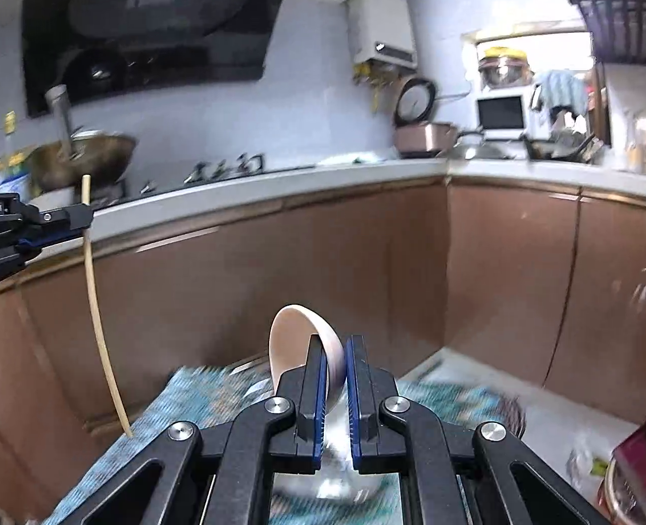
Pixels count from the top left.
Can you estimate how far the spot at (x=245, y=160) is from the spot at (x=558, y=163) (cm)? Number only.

85.3

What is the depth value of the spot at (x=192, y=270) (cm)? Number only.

55.1

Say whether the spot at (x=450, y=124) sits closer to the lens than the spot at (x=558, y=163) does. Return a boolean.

false

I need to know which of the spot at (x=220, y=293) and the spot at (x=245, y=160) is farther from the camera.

spot at (x=245, y=160)

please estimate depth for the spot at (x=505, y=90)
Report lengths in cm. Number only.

108.3

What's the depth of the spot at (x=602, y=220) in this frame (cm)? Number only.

55.7

